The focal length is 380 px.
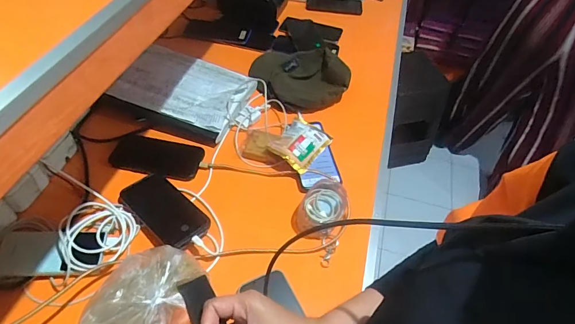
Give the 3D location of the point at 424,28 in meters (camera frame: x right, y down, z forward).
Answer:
(0.743, -0.725, 2.054)

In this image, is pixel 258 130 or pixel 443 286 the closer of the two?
pixel 443 286

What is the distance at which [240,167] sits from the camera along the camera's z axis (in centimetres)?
72.3

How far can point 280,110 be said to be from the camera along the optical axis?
32.60 inches

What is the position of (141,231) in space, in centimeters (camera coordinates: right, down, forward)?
(-23.8, 11.3, 61.5)

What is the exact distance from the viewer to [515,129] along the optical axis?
5.719ft

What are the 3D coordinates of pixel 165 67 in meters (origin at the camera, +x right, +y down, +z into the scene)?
(-0.274, -0.212, 0.850)

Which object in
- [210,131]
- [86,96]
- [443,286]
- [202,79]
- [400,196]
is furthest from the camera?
[400,196]

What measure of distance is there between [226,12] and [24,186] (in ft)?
2.33

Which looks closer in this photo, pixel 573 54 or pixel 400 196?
pixel 573 54

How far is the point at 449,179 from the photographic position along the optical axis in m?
1.87

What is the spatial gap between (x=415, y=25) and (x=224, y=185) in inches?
68.65

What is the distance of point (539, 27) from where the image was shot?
134.4 cm

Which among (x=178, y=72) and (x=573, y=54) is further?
(x=573, y=54)

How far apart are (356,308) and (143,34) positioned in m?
0.38

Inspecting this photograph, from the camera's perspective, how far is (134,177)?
69.4cm

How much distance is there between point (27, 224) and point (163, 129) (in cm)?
28.5

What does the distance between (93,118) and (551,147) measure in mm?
1750

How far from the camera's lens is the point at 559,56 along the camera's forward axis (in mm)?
1317

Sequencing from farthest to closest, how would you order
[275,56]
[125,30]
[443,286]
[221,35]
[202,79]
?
[221,35]
[275,56]
[202,79]
[125,30]
[443,286]

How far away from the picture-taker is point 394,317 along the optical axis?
293mm

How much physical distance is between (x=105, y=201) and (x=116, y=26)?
311 millimetres

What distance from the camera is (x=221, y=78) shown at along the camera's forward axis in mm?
838
